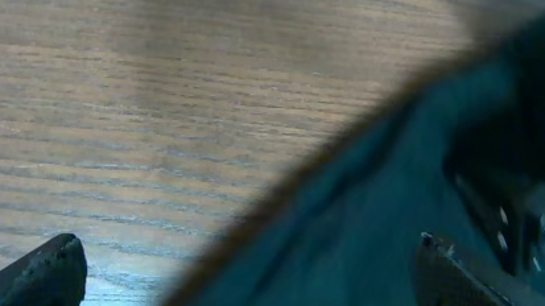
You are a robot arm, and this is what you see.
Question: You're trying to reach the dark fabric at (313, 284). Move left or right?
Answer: Right.

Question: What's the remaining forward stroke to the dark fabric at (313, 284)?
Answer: 0.117 meters.

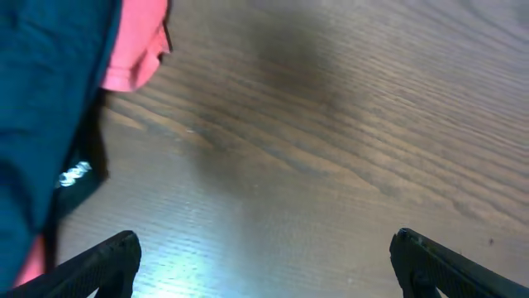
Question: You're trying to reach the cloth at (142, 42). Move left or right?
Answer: Left.

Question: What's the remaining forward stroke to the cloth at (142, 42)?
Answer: 0.162 meters.

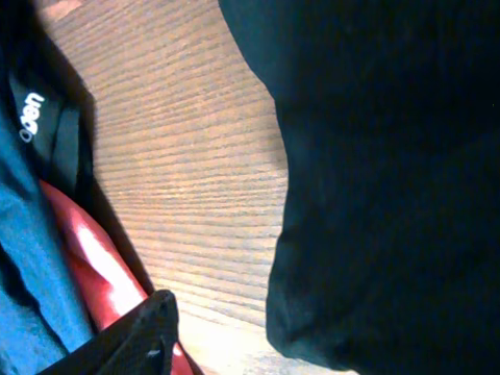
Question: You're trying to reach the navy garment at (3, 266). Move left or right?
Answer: Left.

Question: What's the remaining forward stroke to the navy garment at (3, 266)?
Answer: 0.082 meters.

